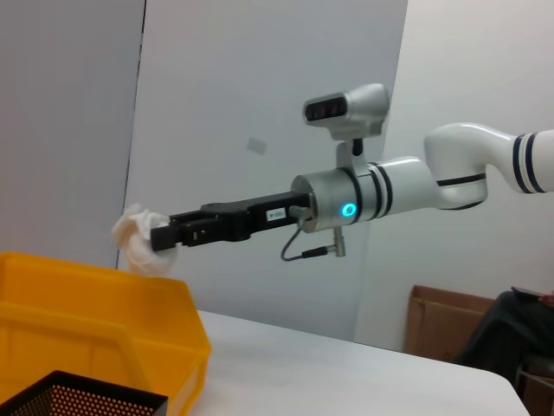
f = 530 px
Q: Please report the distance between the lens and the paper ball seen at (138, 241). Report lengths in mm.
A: 475 mm
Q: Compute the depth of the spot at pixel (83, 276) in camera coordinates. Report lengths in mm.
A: 508 mm
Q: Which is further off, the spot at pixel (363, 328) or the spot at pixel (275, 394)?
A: The spot at pixel (363, 328)
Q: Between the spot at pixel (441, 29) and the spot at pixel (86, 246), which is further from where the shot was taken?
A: The spot at pixel (441, 29)
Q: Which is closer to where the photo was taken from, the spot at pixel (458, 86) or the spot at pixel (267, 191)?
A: The spot at pixel (267, 191)
